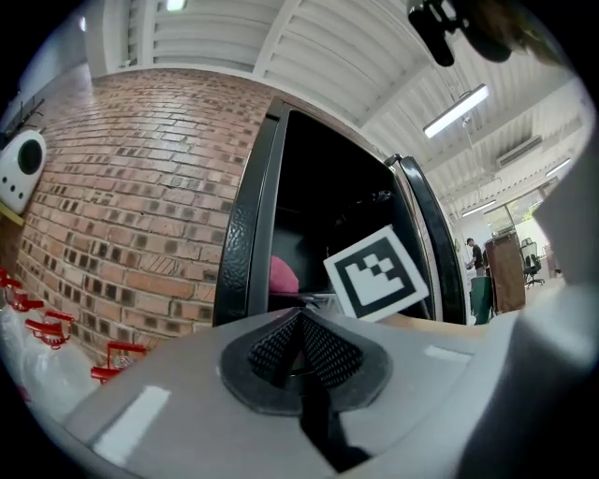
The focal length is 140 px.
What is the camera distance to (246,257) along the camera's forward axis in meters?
0.09

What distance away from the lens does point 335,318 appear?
0.09m

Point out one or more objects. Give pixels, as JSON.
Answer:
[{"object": "person", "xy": [477, 254]}, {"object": "white roof", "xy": [328, 48]}]

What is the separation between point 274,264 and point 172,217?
1.426ft

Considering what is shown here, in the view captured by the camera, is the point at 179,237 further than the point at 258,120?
No

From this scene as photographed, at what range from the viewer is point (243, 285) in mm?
87

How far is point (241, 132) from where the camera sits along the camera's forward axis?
62.2 cm

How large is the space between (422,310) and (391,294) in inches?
9.69

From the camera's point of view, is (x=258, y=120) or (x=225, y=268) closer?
(x=225, y=268)

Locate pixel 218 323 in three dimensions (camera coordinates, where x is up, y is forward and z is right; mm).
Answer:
(-57, 80, -54)

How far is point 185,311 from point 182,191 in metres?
0.41

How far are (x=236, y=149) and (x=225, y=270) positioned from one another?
0.71m

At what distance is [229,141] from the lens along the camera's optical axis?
0.57m

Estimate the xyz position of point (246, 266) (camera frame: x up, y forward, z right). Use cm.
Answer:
(-1.9, 9.2, -3.5)

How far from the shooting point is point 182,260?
364 mm

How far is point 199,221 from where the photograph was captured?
1.387ft

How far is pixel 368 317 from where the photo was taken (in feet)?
0.32

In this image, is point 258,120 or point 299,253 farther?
point 258,120
